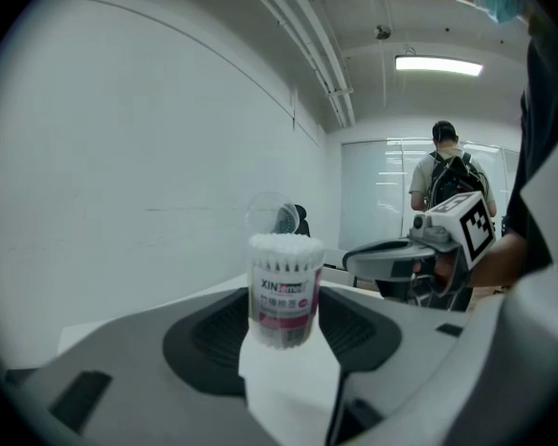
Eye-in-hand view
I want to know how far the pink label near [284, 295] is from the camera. Looks like 9.3 cm.
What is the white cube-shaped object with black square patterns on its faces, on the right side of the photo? It is a cube covered in fiducial markers, the kind used for tracking.
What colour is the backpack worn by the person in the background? Black
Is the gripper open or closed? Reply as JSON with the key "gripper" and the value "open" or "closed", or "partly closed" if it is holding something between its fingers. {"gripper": "partly closed"}
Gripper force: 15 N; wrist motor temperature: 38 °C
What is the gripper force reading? The gripper force reading is 15 N.
